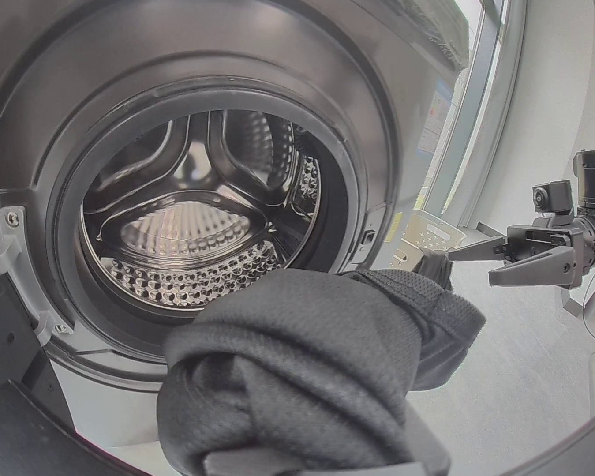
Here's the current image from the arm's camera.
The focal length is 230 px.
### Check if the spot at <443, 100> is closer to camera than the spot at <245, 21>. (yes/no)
No

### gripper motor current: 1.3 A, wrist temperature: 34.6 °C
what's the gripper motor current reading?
1.3 A

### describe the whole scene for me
a front-loading washing machine stands open with its shiny metal drum showing. a dark piece of fabric is bunched up in front of it, and another robot gripper reaches in from the right. there's a window and a pale wall or floor off to the side.

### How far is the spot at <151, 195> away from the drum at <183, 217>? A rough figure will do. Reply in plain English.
My estimate is 9 cm.

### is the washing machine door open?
yes, it's open and you can see right inside.

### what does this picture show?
a robot's-eye view of dark fabric being handled in front of an open washing machine, with a second gripper on the right.

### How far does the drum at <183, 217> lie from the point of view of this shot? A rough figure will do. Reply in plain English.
Its depth is about 47 cm.

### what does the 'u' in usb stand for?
universal

